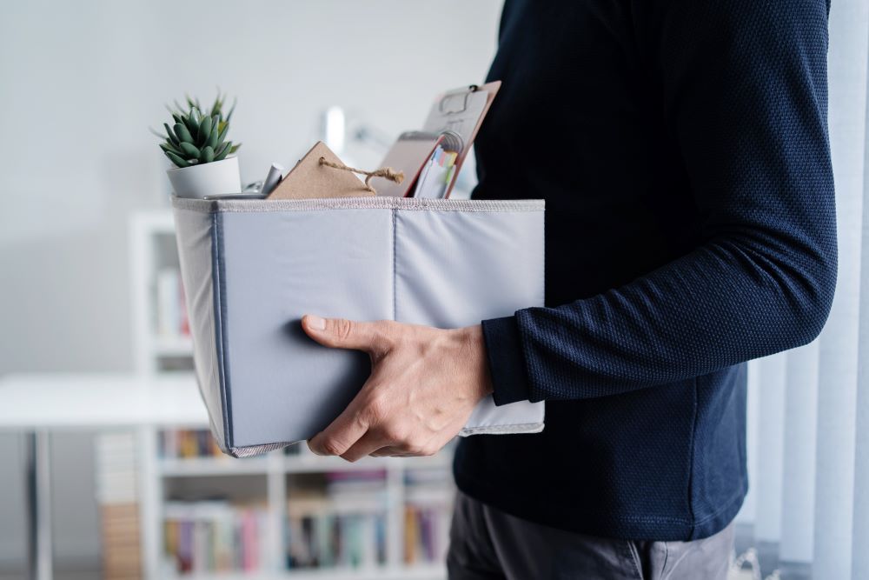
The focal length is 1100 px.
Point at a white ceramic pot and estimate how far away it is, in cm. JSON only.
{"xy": [206, 178], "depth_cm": 100.1}
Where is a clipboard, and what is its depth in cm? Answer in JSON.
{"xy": [461, 117], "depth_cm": 112.4}
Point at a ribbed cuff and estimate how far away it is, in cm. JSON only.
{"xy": [506, 360], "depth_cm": 94.3}
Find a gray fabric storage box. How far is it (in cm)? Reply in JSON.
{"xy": [347, 283], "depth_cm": 94.7}
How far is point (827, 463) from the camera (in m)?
1.30
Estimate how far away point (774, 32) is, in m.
0.88
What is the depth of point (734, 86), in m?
0.89
